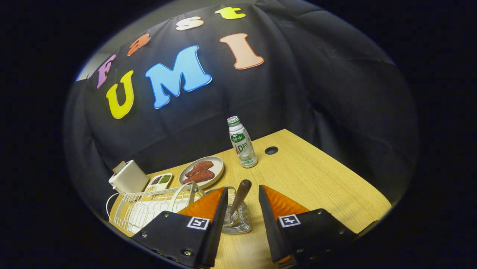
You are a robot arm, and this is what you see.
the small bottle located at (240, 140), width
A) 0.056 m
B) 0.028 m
A
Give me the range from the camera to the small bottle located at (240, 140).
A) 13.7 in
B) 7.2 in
A
